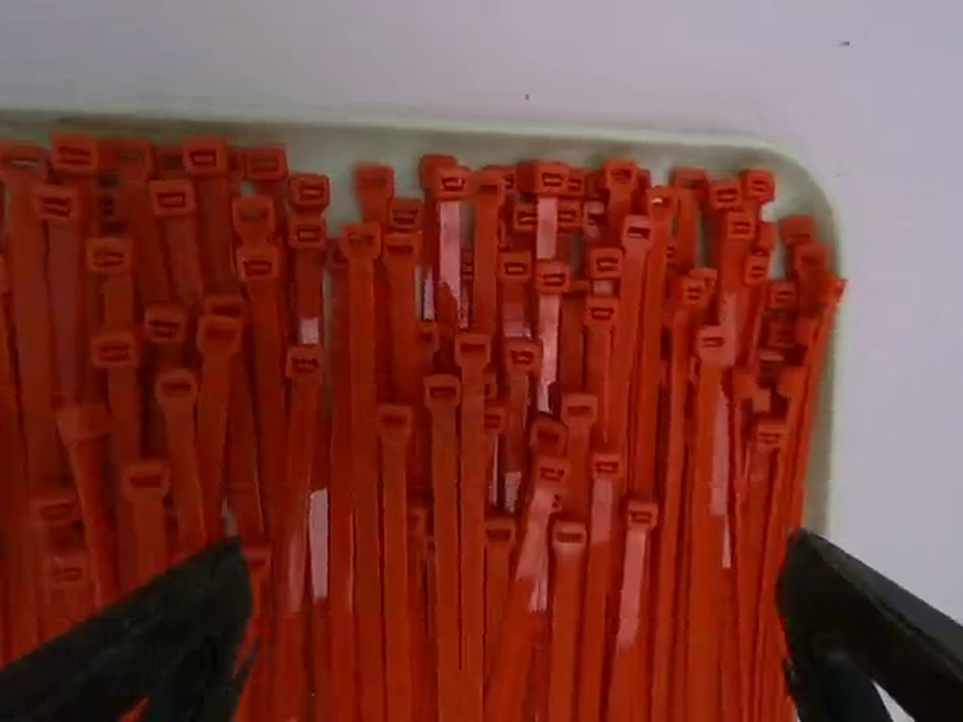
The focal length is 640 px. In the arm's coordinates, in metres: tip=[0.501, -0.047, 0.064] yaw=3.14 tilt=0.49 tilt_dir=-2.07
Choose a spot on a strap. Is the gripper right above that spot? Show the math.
Strap: at (393, 417)
Going straight down, the gripper lands at: (447, 464)
Error right in the picture ≈ -0.013 m
Error up in the picture ≈ 0.012 m
Picture right, in the arm's axes = (cos(yaw), sin(yaw)) = (cos(3.14), sin(3.14)) = (-1.000, 0.002)
Picture up, in the arm's axes = (-sin(yaw), cos(yaw)) = (-0.002, -1.000)
Move = error right · picture right + error up · picture up = -0.013 · (-1.000, 0.002) + 0.012 · (-0.002, -1.000) = (0.013, -0.012) m
Target = tip + move = (0.501, -0.047) + (0.013, -0.012) = (0.514, -0.059) m
Length of the move = √(0.013² + (-0.012)²) = 0.018 m
Lined up (within 0.02 m)? 0.018 < 0.02, so yes
